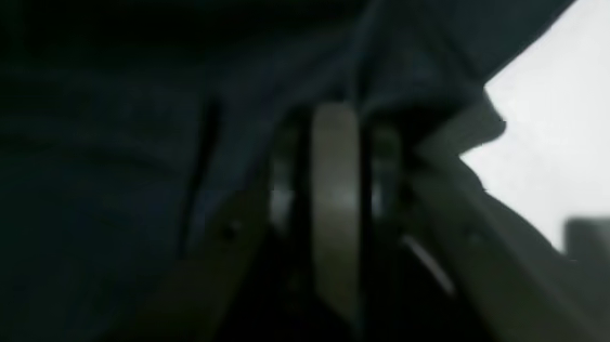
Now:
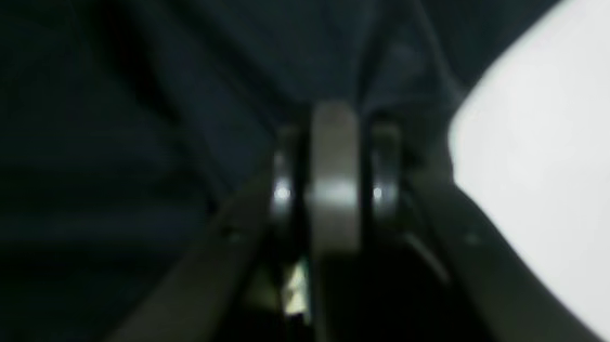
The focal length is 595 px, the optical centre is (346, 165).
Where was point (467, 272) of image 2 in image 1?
on the gripper
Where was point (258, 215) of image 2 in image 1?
on the gripper
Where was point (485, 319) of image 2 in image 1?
on the gripper
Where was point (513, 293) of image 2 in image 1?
on the gripper
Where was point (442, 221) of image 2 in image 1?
on the gripper
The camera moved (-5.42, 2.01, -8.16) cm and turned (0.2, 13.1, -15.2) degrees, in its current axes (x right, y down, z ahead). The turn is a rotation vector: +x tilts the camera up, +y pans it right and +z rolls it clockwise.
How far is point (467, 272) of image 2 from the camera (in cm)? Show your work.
Match in image 1: it moves with the camera, so can't triangulate
Depth by eye ≈ 7.5 cm
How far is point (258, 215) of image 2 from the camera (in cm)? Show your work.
Match in image 1: it moves with the camera, so can't triangulate
Depth by eye ≈ 9.1 cm
